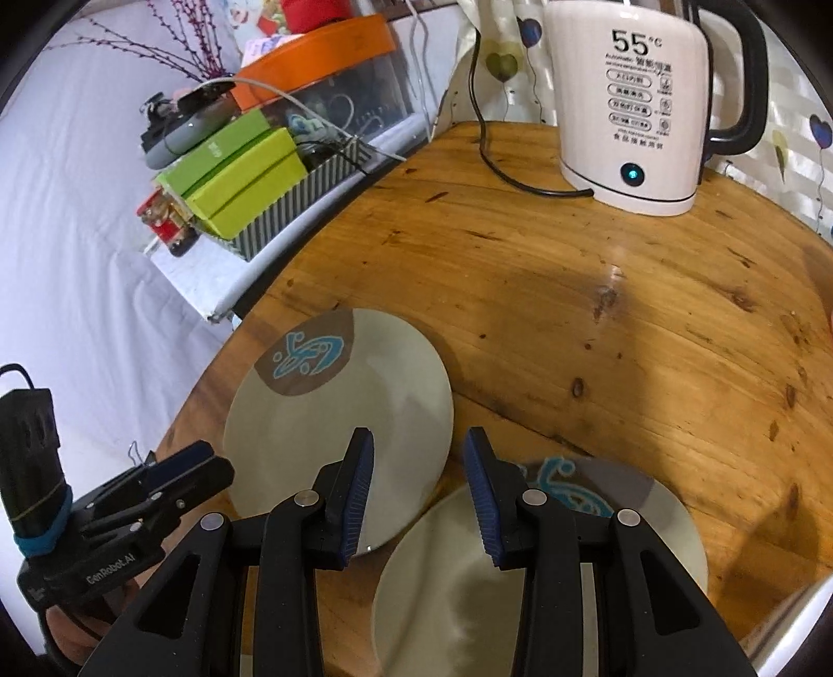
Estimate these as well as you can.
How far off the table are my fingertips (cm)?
About 3.3 centimetres
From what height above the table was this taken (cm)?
About 15.7 centimetres
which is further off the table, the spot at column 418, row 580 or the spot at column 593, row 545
The spot at column 593, row 545
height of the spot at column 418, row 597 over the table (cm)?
About 1.5 centimetres
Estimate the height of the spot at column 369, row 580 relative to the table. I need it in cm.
About 0.0 centimetres
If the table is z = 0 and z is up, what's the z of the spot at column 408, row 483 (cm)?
About 1.6 centimetres
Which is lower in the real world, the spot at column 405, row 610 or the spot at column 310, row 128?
The spot at column 405, row 610
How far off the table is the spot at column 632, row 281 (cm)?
About 0.0 centimetres
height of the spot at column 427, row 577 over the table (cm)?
About 1.5 centimetres
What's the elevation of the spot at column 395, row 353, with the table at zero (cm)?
About 1.6 centimetres
